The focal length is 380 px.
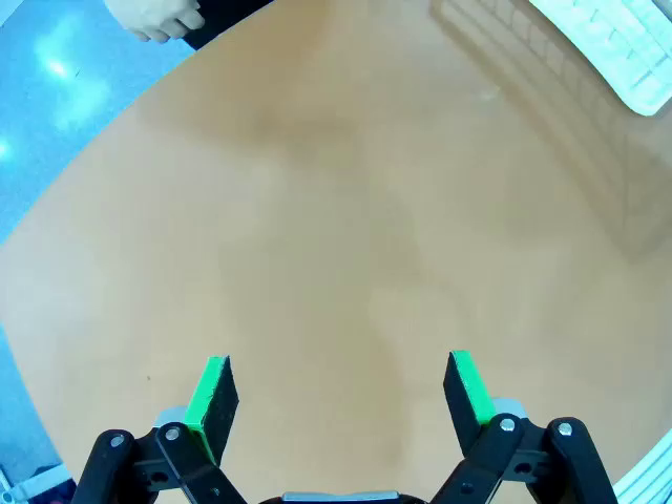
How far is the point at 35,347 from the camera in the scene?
33.2cm

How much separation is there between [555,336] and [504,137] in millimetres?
173

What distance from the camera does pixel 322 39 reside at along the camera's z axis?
12.72 inches

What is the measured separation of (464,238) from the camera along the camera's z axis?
29.0cm

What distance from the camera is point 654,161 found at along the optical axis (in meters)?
0.272

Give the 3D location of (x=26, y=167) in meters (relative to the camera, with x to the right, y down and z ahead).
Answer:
(-1.412, -0.416, 1.309)

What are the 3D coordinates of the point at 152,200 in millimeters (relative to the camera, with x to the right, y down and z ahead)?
(-169, -54, 326)

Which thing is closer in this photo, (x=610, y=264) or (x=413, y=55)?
(x=610, y=264)

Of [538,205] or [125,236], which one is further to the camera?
[125,236]

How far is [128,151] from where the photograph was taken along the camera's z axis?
1.103 ft

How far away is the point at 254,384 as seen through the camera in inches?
11.73

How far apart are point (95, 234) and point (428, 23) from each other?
0.389 metres

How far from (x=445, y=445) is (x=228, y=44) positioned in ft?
1.384

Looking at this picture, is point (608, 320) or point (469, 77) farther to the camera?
point (469, 77)

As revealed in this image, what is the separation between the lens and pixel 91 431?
12.34 inches

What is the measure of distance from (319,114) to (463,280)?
0.184 m

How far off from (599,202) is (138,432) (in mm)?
474

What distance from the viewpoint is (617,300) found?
0.267 metres

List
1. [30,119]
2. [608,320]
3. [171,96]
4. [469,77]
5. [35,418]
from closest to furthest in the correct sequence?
1. [608,320]
2. [469,77]
3. [171,96]
4. [35,418]
5. [30,119]

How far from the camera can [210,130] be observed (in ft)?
1.070

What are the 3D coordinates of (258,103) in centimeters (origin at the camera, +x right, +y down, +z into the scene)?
(-6.9, -14.0, 32.3)

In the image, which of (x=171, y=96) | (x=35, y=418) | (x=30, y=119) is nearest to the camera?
(x=171, y=96)

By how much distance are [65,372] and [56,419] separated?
6.6 centimetres
